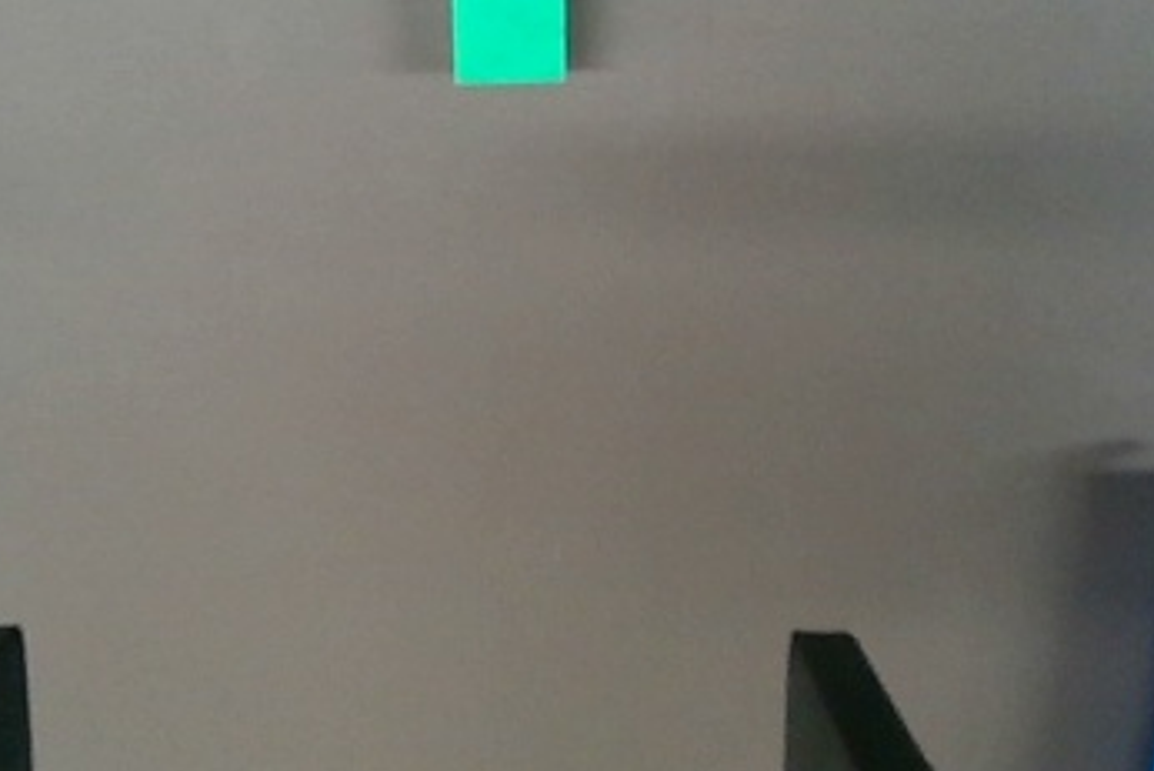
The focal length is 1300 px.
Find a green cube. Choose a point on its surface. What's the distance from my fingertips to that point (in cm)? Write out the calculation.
Where the fingertips would meet: pixel (408, 713), depth ≈ 16.4 cm
Green cube: pixel (505, 1), depth ≈ 40.0 cm
Ahead = object depth - fingertip depth = 40.0 - 16.4 = 23.6 cm
Right of the fingertips ≈ 1.5 cm
Down from the fingertips ≈ -13.1 cm
Straight-line distance = √(ahead² + right² + down²) = √(23.6² + 1.5² + (-13.1)²) = 27.0 cm
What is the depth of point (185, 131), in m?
0.45
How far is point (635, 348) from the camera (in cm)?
46.8
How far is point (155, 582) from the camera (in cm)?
50.9
